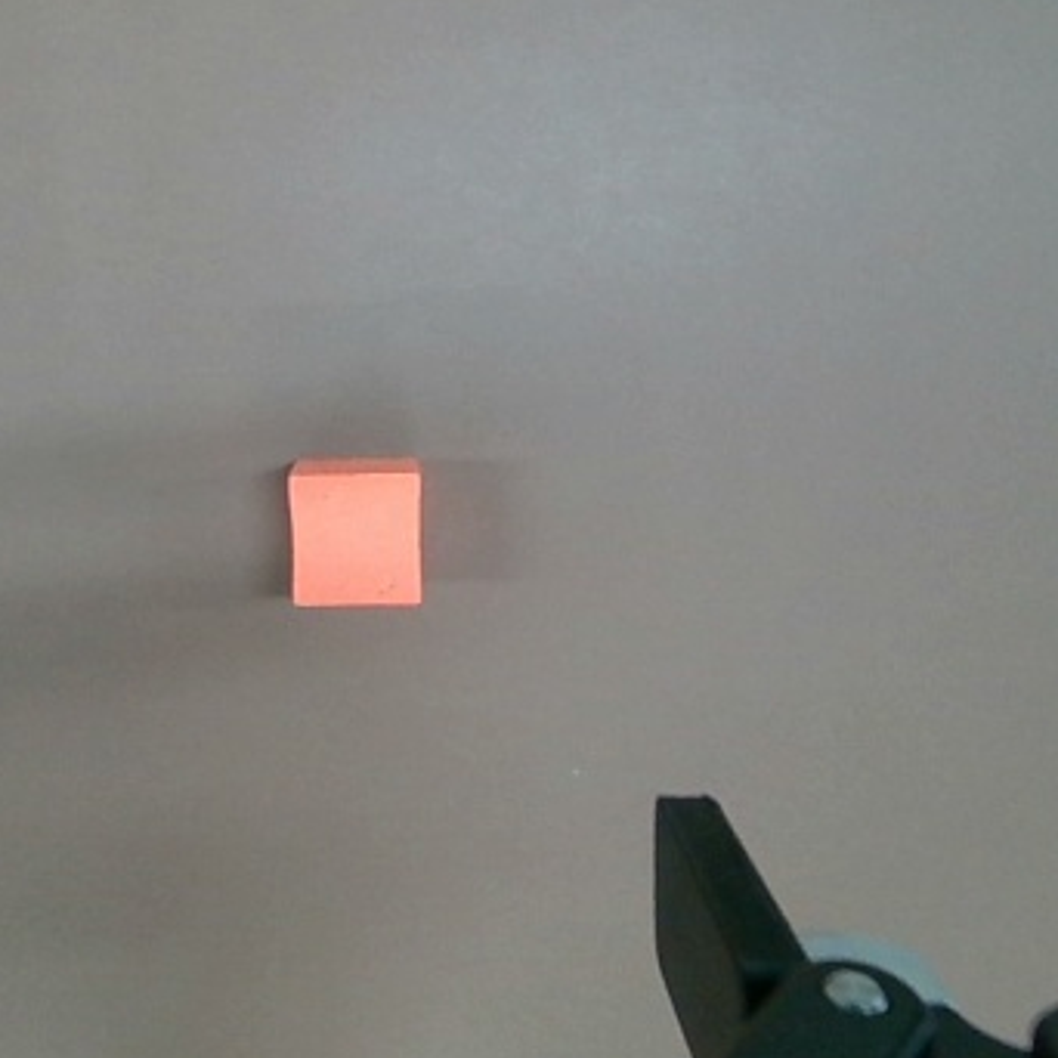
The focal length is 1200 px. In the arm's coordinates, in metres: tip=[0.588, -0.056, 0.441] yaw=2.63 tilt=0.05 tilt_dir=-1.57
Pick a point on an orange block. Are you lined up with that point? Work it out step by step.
Orange block: pixel (357, 505)
Where the gripper would land: (375, 438)
Error right in the image ≈ -0.008 m
Error up in the image ≈ -0.023 m
Image right, in the arm's axes = (cos(yaw), sin(yaw)) = (cos(2.63), sin(2.63)) = (-0.872, 0.490)
Image up, in the arm's axes = (-sin(yaw), cos(yaw)) = (-0.490, -0.872)
Move = error right · image right + error up · image up = -0.008 · (-0.872, 0.490) + (-0.023) · (-0.490, -0.872) = (0.018, 0.016) m
Target = tip + move = (0.588, -0.056) + (0.018, 0.016) = (0.606, -0.040) m
Length of the move = √(0.018² + 0.016²) = 0.024 m
Lined up (within 0.02 m)? 0.024 ≥ 0.02, so no
